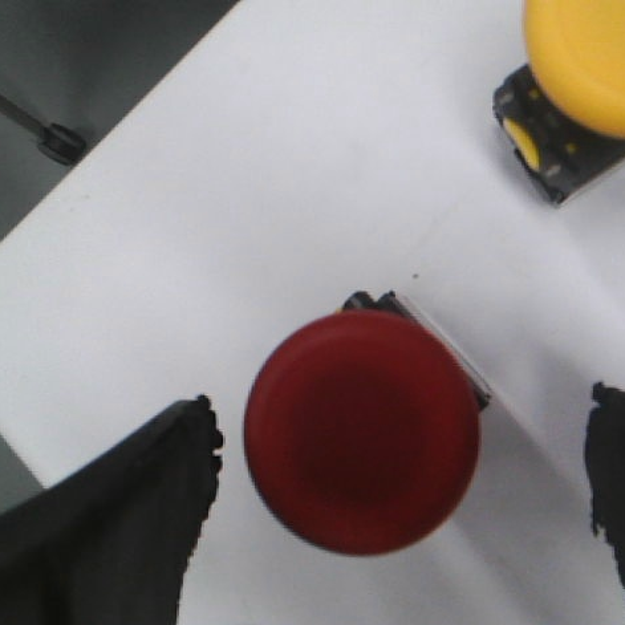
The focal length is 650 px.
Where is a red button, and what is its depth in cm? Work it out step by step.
Position in the image: (362, 431)
Edges: (307, 325), (415, 540)
Apparent size = sqrt((415 - 307)**2 + (540 - 325)**2) = 241 px
Real size ~ 3.8 cm
Distance from the camera = focal length * real size / apparent size = 650 * 3.8 / 241 = 10.2 cm
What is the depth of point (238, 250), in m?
0.183
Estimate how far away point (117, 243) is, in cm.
18.7
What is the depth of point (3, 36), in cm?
104.3
